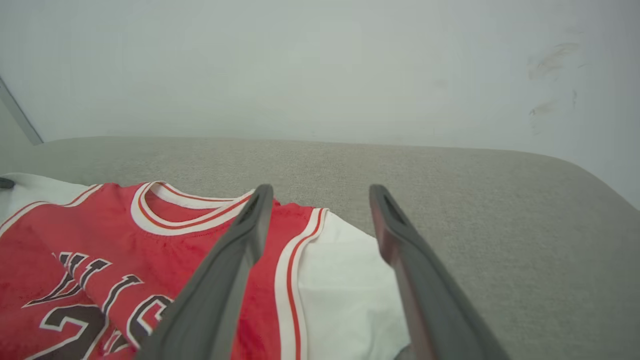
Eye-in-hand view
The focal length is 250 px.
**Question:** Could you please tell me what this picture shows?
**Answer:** A robot's or hand-held gripper's two dark fingers reach over a red sports jersey and some white fabric lying on a grey surface in front of a pale wall.

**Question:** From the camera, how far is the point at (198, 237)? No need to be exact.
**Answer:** Its depth is about 23 cm.

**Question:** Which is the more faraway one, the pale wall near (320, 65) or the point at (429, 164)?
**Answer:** That's the pale wall near (320, 65).

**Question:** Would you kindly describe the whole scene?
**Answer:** A red jersey with white and red trim and dark lettering lies at the lower left on a grey surface, with white fabric showing beside it. Two dark grey gripper fingers extend up from the bottom of the view. Behind the surface is a plain, pale wall with a few faint scuff marks at the upper right.

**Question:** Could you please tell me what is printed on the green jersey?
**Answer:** The jersey is red, with dark, white-edged letters and numbers.

